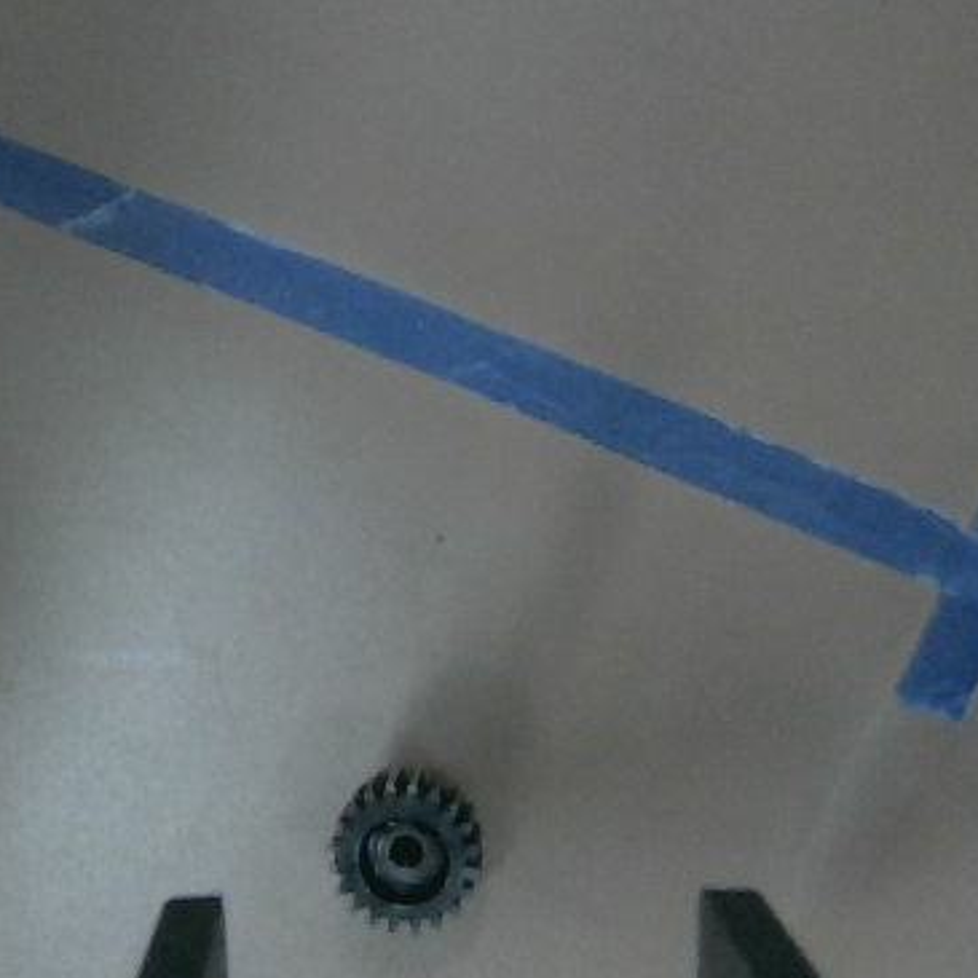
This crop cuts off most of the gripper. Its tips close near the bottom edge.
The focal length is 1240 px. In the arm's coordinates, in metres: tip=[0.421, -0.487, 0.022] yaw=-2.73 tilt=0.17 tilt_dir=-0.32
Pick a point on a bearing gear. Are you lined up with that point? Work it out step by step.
Bearing gear: at (405, 842)
Going straight down, the gripper lands at: (470, 908)
Offset right in the picture ≈ -0.009 m
Offset up in the picture ≈ 0.010 m
Picture right, in the arm's axes = (cos(yaw), sin(yaw)) = (cos(-2.73), sin(-2.73)) = (-0.916, -0.400)
Picture up, in the arm's axes = (-sin(yaw), cos(yaw)) = (0.400, -0.916)
Move = offset right · picture right + offset up · picture up = -0.009 · (-0.916, -0.400) + 0.010 · (0.400, -0.916) = (0.012, -0.006) m
New position = tip + move = (0.421, -0.487) + (0.012, -0.006) = (0.433, -0.493) m
Length of the move = √(0.012² + (-0.006)²) = 0.013 m
Lined up (within 0.02 m)? 0.013 < 0.02, so yes
